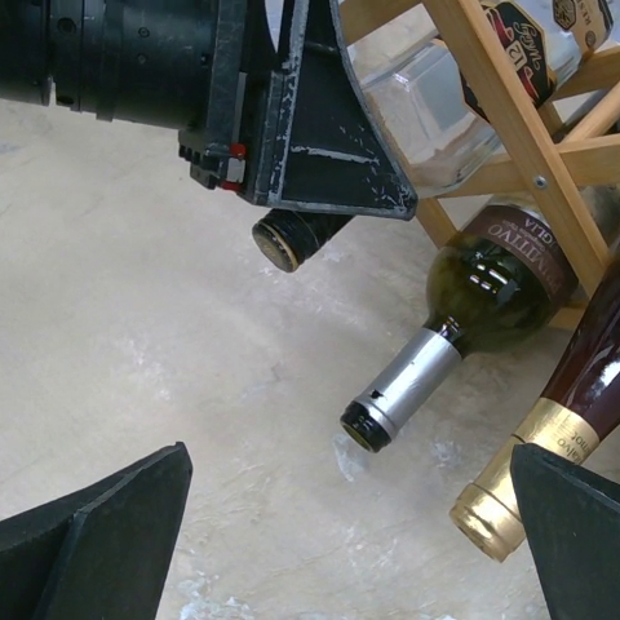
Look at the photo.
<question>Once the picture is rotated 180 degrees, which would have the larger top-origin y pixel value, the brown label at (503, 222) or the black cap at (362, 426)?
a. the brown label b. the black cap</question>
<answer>a</answer>
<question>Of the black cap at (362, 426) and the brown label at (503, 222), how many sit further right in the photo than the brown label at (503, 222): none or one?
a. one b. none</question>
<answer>b</answer>
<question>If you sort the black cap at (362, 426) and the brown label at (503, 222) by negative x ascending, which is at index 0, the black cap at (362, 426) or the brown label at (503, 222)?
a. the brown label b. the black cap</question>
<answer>a</answer>
